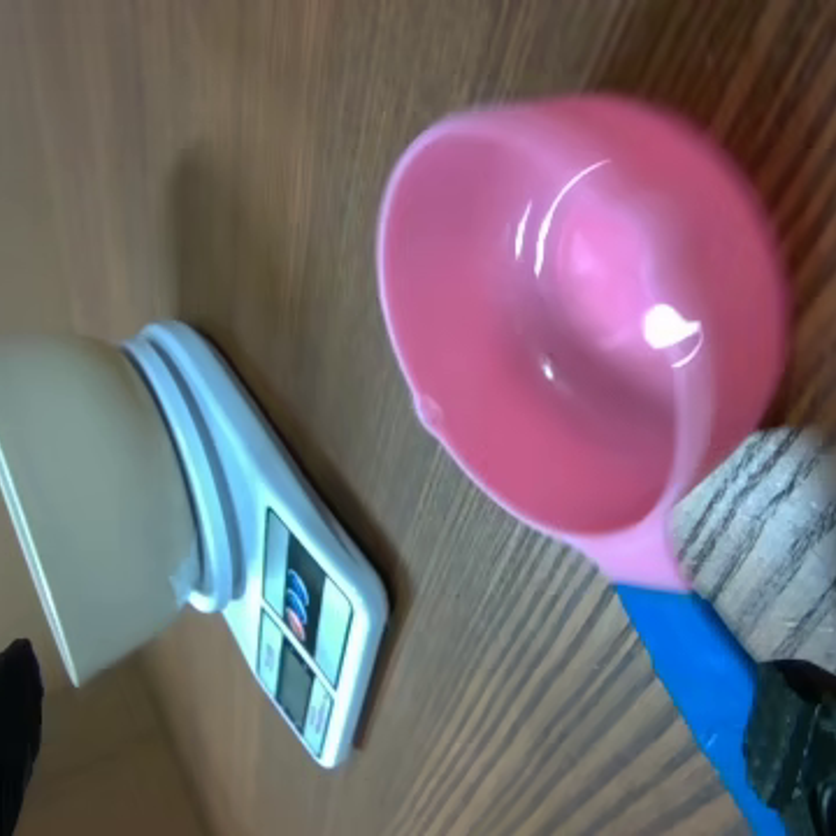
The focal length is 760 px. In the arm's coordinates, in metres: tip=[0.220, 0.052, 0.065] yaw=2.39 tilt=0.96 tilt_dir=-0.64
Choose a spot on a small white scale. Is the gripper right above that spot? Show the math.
Small white scale: at (291, 584)
Going straight down, the gripper lands at: (759, 489)
Gap right in the image ≈ -0.161 m
Gap up in the image ≈ -0.131 m
Image right, in the arm's axes = (cos(yaw), sin(yaw)) = (cos(2.39), sin(2.39)) = (-0.731, 0.683)
Image up, in the arm's axes = (-sin(yaw), cos(yaw)) = (-0.683, -0.731)
Move = gap right × image right + gap up × image up = -0.161 × (-0.731, 0.683) + (-0.131) × (-0.683, -0.731) = (0.207, -0.014) m
Target = tip + move = (0.220, 0.052) + (0.207, -0.014) = (0.427, 0.038) m
Length of the move = √(0.207² + (-0.014)²) = 0.207 m
Lined up (within 0.02 m)? 0.207 ≥ 0.02, so no
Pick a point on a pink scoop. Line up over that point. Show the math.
Pink scoop: at (581, 279)
Going straight down, the gripper lands at: (759, 489)
Gap right in the image ≈ -0.032 m
Gap up in the image ≈ 0.033 m
Image right, in the arm's axes = (cos(yaw), sin(yaw)) = (cos(2.39), sin(2.39)) = (-0.731, 0.683)
Image up, in the arm's axes = (-sin(yaw), cos(yaw)) = (-0.683, -0.731)
Move = gap right × image right + gap up × image up = -0.032 × (-0.731, 0.683) + 0.033 × (-0.683, -0.731) = (0.001, -0.046) m
Target = tip + move = (0.220, 0.052) + (0.001, -0.046) = (0.221, 0.006) m
Length of the move = √(0.001² + (-0.046)²) = 0.046 m
Lined up already (within 0.02 m)? 0.046 ≥ 0.02, so no
